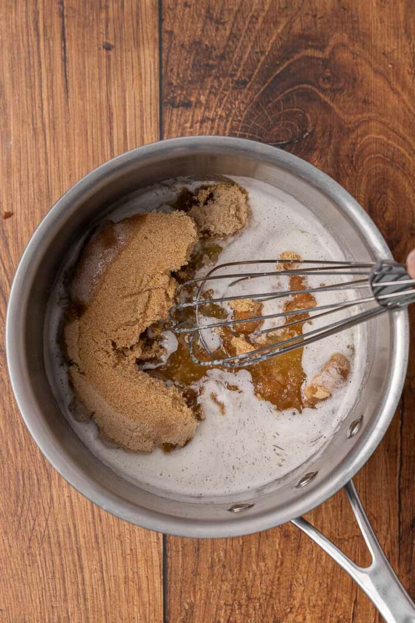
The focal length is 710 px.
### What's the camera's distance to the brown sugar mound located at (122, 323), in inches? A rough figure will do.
15

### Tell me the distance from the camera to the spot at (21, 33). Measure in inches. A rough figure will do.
15

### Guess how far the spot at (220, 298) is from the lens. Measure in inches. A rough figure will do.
15

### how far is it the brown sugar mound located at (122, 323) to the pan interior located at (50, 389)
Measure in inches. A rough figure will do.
2

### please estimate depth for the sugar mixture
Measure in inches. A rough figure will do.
16

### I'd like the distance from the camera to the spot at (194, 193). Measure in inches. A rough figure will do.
16

